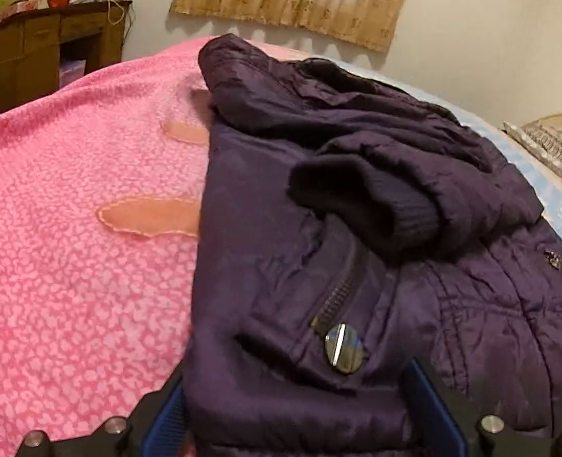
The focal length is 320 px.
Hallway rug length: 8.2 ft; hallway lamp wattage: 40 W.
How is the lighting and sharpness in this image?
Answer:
The indoor lighting is fairly soft, and the picture is slightly blurry.
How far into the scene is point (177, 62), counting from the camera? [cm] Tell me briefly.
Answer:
About 39.8 cm from the camera.
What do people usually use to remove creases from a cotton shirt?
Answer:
An iron
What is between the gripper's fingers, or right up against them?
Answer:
The purple padded jacket
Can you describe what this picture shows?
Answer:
A dark purple padded jacket lies folded on a bed with a pink patterned cover, with the tips of a gripper at the bottom edge and a wooden desk and a curtain in the background.
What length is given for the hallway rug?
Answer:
8.2 ft
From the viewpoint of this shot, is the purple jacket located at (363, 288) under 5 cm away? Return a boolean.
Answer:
False
